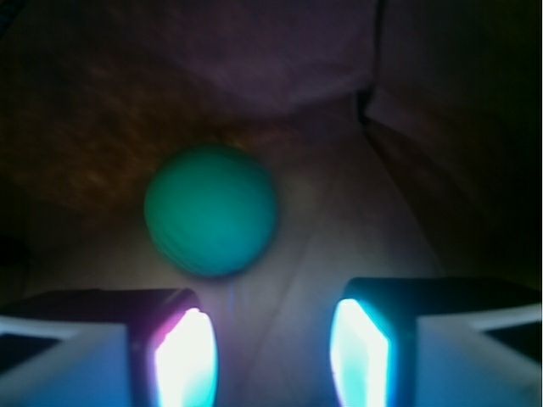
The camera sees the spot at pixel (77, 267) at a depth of 11cm.
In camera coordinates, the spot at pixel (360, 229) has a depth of 10cm.
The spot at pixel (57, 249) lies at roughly 11cm from the camera.
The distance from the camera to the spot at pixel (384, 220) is 10cm.
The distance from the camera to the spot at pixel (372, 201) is 11cm.
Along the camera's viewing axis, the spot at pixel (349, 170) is 11cm out.
